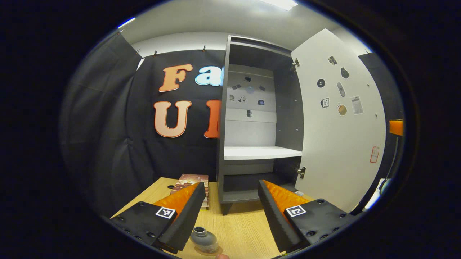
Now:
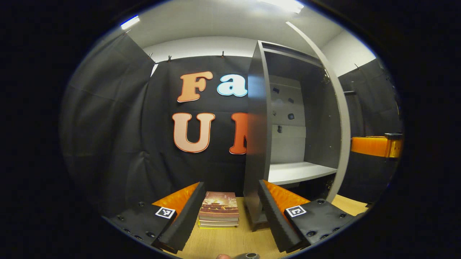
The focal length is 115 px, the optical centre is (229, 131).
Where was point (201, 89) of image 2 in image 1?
[180, 80]
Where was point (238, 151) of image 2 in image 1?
[212, 135]
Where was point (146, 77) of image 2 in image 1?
[133, 71]
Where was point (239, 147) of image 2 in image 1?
[213, 132]
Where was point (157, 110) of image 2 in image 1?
[141, 99]
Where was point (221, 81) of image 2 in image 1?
[199, 72]
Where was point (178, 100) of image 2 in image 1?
[160, 90]
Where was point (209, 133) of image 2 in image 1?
[186, 119]
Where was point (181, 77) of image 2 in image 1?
[164, 69]
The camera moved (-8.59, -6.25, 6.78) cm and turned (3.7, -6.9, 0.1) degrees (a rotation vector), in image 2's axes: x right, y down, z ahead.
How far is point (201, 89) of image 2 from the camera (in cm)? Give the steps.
Same point in image 1: (180, 80)
Lens distortion: too large to triangulate
Depth: about 82.1 cm
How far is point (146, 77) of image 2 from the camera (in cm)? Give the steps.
Same point in image 1: (133, 71)
Lens distortion: too large to triangulate
Depth: about 73.5 cm
